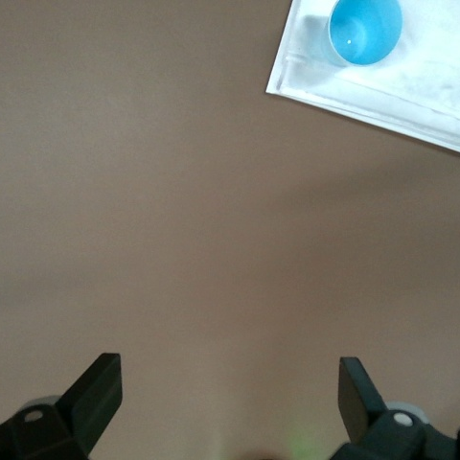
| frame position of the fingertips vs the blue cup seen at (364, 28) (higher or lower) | Lower. |
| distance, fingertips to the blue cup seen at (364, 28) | 43.7 centimetres. |
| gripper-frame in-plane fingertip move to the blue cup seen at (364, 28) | Right: 14.2 centimetres, up: 28.3 centimetres. |
